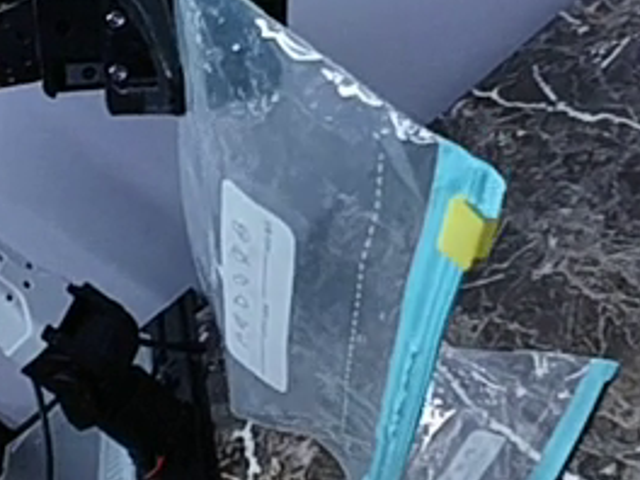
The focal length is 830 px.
Looking through the camera, the spot at column 127, row 238 is about 823 millimeters away.
The spot at column 287, row 309 sits 249 millimeters from the camera.
The camera's distance to the spot at column 83, row 277 comes out to 833 millimeters.
Measured from the camera, the farther of the spot at column 626, row 304 and the spot at column 280, row 440 is the spot at column 280, row 440.
The estimated depth of the spot at column 476, row 478 from the camera is 451 millimeters.
